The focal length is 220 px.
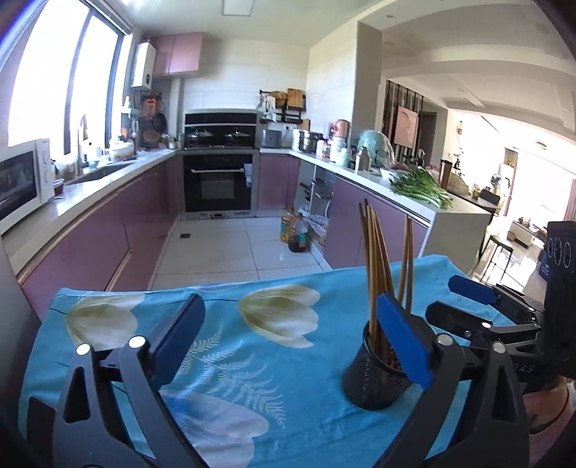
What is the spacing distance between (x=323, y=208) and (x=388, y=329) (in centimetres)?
178.3

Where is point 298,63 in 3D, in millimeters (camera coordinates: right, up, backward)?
(105, 2270, -2352)

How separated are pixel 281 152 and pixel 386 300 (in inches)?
93.77

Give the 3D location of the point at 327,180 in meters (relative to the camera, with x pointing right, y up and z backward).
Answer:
(0.283, 0.405, -1.669)

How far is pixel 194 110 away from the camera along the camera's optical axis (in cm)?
219.2

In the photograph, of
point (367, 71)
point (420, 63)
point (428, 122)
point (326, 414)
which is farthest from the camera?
point (428, 122)

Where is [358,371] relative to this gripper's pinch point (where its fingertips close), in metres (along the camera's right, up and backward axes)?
(0.066, -0.100, -0.047)

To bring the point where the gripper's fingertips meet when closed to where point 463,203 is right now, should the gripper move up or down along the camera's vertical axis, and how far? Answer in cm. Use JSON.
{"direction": "up", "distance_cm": 18.9}

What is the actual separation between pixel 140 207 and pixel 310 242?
138.1cm

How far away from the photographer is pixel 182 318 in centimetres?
8.7

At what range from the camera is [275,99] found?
244.4 centimetres

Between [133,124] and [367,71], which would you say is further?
[133,124]

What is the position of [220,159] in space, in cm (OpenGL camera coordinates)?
(-73.4, 76.9, -216.1)

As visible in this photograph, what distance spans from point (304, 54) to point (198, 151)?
6.482 ft

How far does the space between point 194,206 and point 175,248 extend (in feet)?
2.22

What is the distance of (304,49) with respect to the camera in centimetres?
225.9

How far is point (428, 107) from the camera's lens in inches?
124.76

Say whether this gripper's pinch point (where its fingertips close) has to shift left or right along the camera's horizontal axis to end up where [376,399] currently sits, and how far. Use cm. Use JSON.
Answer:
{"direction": "right", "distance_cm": 8.6}

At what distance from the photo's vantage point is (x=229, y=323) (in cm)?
27.6

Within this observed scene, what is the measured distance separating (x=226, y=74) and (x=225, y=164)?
1280 mm

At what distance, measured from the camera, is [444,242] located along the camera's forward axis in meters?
0.75

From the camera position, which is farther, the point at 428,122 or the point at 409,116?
the point at 428,122

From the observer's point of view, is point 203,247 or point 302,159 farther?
point 302,159

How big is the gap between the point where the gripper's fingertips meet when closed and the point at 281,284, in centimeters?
24.7

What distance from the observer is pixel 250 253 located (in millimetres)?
1863

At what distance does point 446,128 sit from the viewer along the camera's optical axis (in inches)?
131.38

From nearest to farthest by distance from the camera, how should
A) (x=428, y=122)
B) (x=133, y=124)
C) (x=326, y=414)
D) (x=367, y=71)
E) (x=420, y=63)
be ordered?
(x=326, y=414) < (x=367, y=71) < (x=133, y=124) < (x=420, y=63) < (x=428, y=122)
